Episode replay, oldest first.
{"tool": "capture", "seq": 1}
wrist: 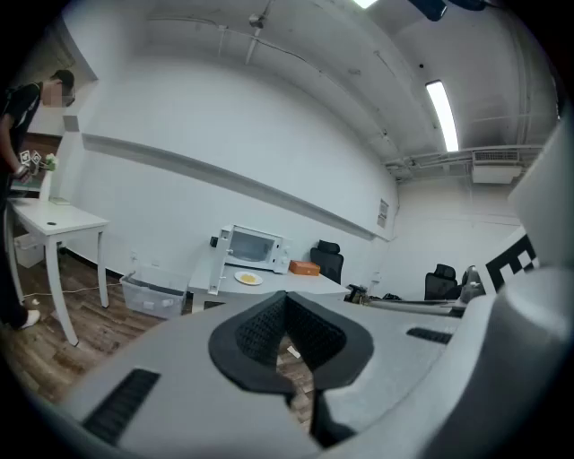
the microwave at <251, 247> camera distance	1.113 meters
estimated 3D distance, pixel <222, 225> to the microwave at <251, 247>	0.523 meters
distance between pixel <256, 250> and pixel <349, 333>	1.127 meters
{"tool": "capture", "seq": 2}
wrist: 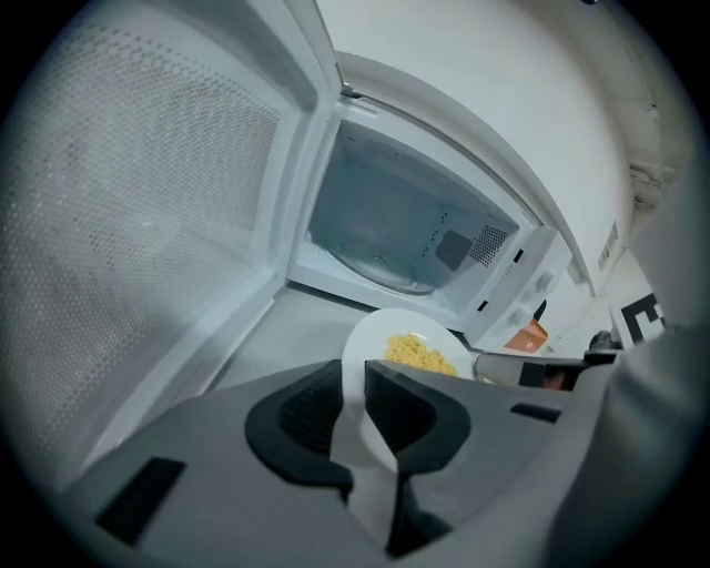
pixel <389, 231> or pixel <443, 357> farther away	pixel <389, 231>
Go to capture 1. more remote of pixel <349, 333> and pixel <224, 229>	pixel <224, 229>
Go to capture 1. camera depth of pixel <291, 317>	0.095 meters
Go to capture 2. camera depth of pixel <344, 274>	0.237 meters
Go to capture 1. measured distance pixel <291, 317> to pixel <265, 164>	1.538 meters
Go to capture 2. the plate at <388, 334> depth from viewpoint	0.150 meters
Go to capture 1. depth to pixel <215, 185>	1.324 meters
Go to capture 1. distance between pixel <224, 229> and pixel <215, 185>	1.129 meters
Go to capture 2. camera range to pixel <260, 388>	0.066 meters
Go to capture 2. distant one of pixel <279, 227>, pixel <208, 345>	pixel <279, 227>
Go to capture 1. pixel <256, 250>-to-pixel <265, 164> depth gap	0.274 meters
